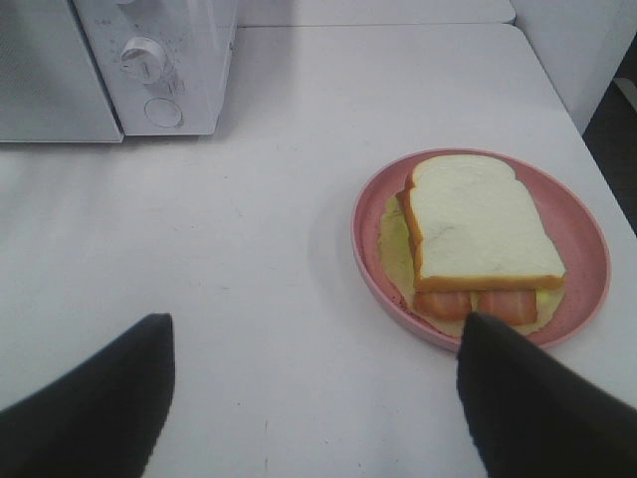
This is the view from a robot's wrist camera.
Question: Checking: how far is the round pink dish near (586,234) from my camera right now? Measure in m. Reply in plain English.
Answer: Seen from the camera, the round pink dish near (586,234) lies at a depth of 0.422m.

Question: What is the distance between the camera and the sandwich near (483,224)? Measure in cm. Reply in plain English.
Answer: Along the camera's viewing axis, the sandwich near (483,224) is 39.4cm out.

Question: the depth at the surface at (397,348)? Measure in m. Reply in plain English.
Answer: From the lens, the surface at (397,348) is about 0.385m away.

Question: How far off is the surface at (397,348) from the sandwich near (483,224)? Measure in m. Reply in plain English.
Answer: In the real scene, the sandwich near (483,224) and the surface at (397,348) are separated by 0.118m, point to point.

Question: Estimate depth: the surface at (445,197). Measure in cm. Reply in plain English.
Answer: The depth of the surface at (445,197) is 41.2cm.

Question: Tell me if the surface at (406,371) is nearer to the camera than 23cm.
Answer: No

